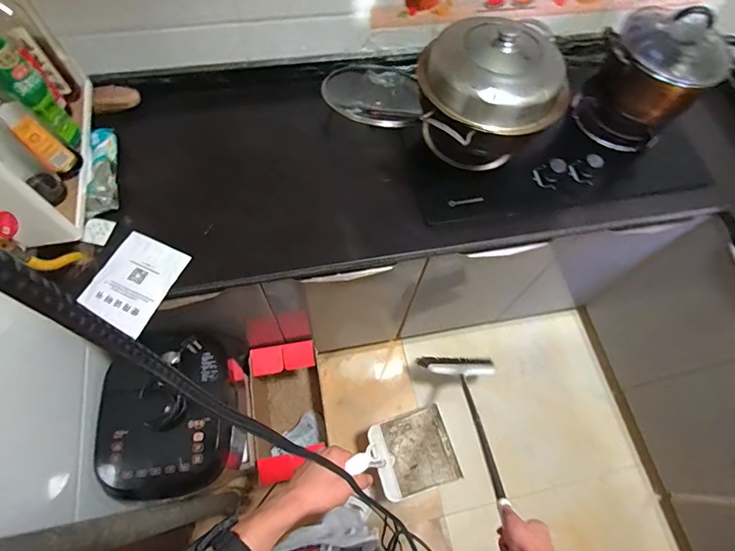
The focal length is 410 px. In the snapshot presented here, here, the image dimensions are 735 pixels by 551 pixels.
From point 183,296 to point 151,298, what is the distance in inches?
2.25

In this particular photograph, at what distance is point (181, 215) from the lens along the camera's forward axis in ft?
3.941

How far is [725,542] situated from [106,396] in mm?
1790

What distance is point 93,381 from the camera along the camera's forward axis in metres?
0.877

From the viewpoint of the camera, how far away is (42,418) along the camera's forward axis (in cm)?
80.6

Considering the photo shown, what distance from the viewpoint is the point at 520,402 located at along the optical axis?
145.1 cm

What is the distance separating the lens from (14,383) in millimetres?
759

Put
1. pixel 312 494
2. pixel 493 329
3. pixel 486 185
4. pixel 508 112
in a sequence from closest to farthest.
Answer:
pixel 312 494 → pixel 508 112 → pixel 486 185 → pixel 493 329

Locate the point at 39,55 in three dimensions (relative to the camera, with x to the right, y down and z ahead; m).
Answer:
(-0.640, -0.429, 0.842)

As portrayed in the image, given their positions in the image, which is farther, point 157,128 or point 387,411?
point 387,411

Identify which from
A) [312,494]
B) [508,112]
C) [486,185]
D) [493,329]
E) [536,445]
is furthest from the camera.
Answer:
[493,329]

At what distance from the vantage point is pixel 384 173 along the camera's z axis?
1.110 meters

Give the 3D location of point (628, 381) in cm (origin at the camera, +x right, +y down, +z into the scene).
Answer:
(91.0, 37.1, 139.5)

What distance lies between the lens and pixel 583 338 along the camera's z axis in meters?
1.498

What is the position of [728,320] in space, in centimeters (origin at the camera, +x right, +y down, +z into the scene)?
(99.8, 12.6, 110.4)

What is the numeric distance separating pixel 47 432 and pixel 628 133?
1.425 meters

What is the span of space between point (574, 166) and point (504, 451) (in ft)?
3.146

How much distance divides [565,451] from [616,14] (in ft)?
4.220

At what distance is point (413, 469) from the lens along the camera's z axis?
1.255m

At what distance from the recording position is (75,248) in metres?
0.845

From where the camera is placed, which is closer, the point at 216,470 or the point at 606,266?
the point at 216,470

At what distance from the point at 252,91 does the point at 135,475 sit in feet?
3.020
